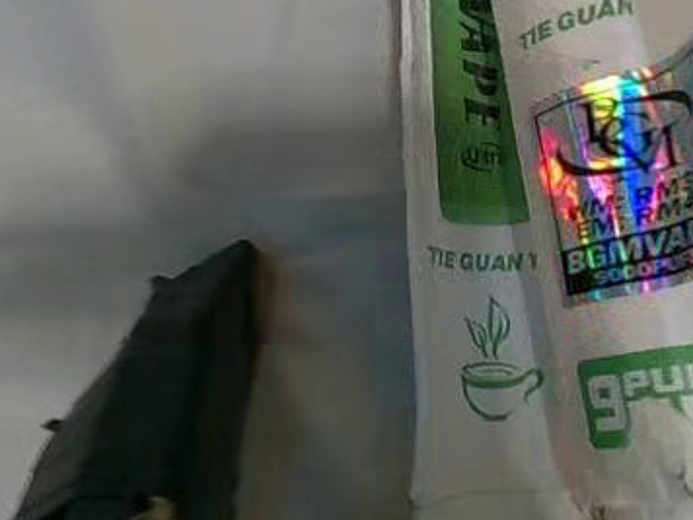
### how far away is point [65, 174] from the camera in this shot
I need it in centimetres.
9.8 centimetres

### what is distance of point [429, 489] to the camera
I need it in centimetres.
8.4 centimetres

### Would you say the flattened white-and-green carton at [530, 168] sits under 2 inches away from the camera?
no

